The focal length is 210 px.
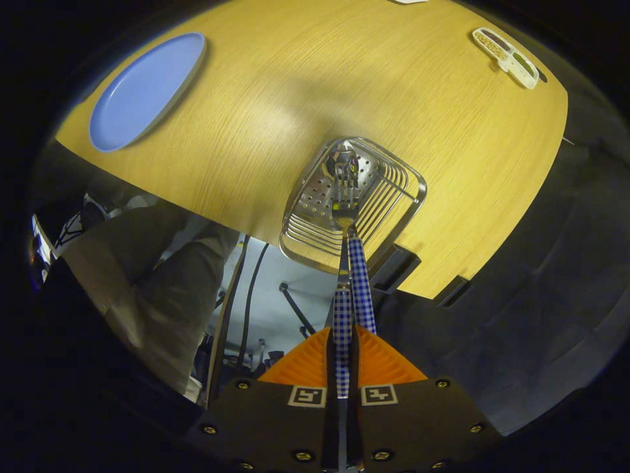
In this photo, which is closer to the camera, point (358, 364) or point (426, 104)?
point (358, 364)

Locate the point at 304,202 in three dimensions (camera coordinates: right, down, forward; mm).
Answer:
(-12, -42, 231)

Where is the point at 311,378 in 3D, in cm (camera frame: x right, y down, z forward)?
(-0.4, 7.3, 7.7)

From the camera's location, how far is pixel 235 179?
0.219 m

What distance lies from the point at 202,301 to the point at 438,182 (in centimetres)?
52.8

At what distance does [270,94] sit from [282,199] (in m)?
0.136

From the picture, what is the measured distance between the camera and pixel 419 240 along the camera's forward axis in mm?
270

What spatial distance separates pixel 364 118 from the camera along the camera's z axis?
0.607ft

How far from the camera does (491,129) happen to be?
0.568 feet

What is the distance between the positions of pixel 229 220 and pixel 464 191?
0.992ft

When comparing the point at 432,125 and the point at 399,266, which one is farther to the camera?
the point at 399,266

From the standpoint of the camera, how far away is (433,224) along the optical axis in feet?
0.839

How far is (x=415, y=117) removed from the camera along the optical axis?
0.592 ft

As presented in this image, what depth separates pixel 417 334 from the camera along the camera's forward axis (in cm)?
53.6

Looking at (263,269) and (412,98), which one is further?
(263,269)

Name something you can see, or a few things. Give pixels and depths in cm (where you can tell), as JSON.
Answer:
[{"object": "blue plate", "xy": [146, 92]}, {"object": "small white two-part dish", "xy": [505, 57]}, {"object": "wire cutlery holder", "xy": [321, 191]}, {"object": "pale floor", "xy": [273, 309], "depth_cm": 118.7}, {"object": "fork", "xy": [360, 289]}, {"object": "spoon", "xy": [342, 328], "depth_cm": 12.3}]

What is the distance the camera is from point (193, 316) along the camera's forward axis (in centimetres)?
38.3

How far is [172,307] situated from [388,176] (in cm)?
45.7
